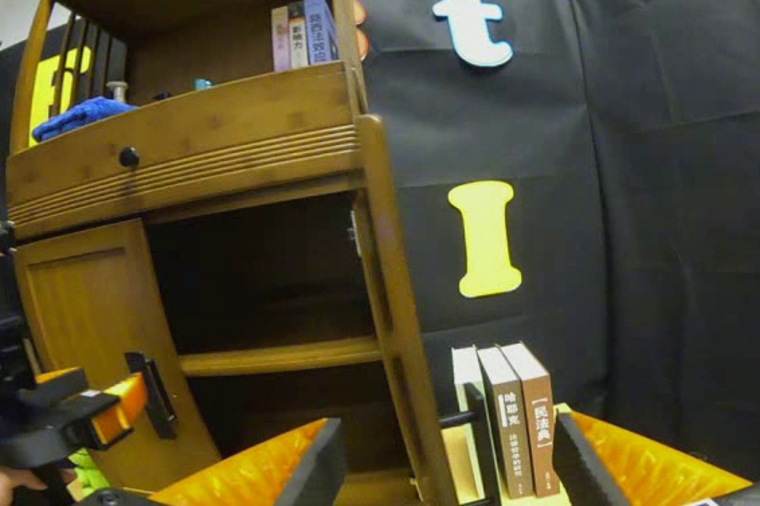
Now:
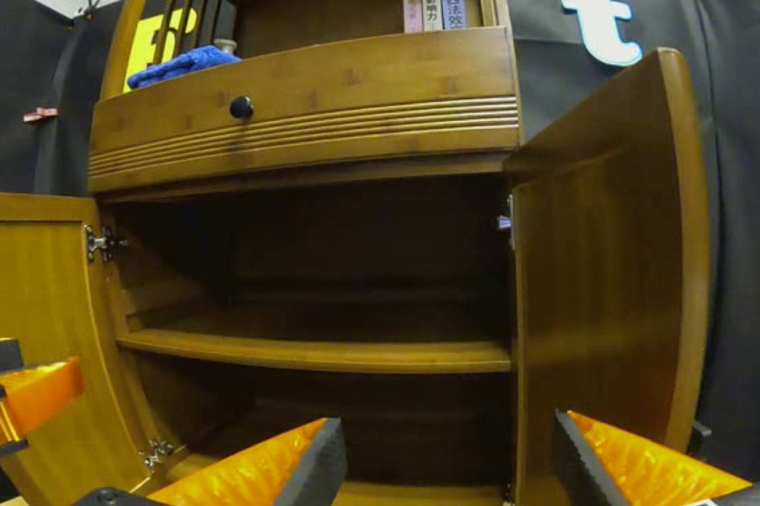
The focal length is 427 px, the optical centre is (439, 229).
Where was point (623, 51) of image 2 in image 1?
[494, 51]
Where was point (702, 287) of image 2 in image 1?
[410, 290]
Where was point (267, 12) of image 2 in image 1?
[155, 46]
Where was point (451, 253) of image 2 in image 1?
[339, 259]
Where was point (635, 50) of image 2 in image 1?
[505, 49]
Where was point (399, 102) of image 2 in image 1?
[257, 140]
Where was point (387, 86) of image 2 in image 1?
[246, 126]
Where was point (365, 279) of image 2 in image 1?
[266, 292]
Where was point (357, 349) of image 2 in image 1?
[256, 355]
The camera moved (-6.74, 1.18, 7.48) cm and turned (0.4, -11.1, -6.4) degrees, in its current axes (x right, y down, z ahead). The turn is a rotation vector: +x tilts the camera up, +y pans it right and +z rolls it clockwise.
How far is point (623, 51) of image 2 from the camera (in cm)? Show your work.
Same point in image 1: (494, 51)
Lens distortion: too large to triangulate
Depth by eye ≈ 95.8 cm
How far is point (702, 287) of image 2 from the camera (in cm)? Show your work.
Same point in image 1: (410, 290)
Lens distortion: too large to triangulate
Depth by eye ≈ 12.4 cm
